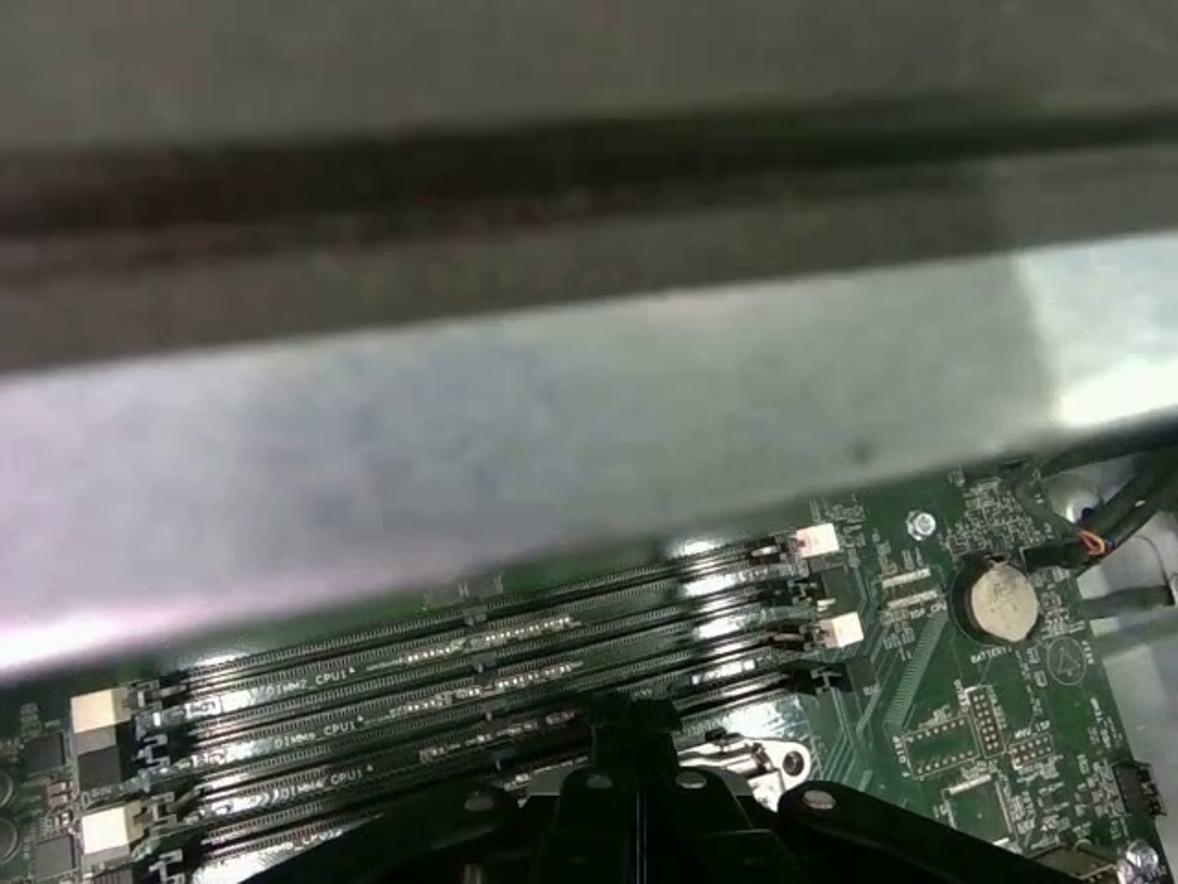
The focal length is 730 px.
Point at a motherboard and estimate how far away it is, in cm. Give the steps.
Location: (877, 634)
Opposite edges: (135, 676), (1105, 676)
Size in pixels = 1105 - 135 = 970 px
True size: about 24.0 cm
Distance from the camera = focal length * true size / size in pixels = 730 * 24.0 / 970 = 18.1 cm
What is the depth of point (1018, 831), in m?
0.18
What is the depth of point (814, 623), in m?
0.17
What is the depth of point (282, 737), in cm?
15.1
